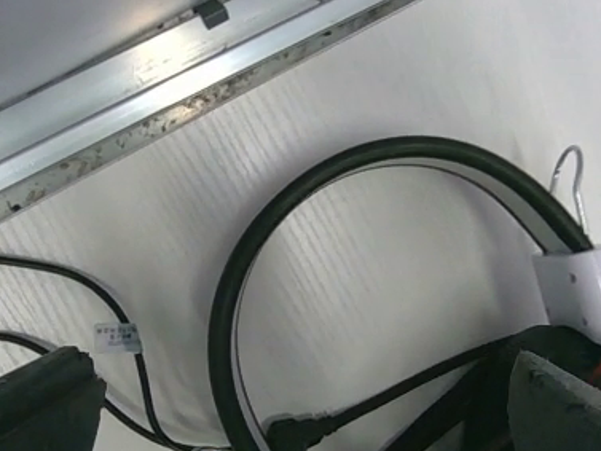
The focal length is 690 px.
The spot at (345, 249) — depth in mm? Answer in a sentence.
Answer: As far as I can tell, the spot at (345, 249) is 276 millimeters from the camera.
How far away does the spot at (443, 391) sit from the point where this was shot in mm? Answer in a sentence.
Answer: Looking through the camera, the spot at (443, 391) is about 289 millimeters away.
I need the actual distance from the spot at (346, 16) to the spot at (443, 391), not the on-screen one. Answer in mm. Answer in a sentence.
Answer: In the real scene, the spot at (346, 16) and the spot at (443, 391) are separated by 157 millimeters, point to point.
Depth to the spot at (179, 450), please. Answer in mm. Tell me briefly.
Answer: The spot at (179, 450) is at a depth of 268 millimeters.
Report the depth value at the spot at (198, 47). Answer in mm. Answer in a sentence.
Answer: The camera is separated from the spot at (198, 47) by 262 millimeters.
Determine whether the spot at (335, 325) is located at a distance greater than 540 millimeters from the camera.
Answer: No
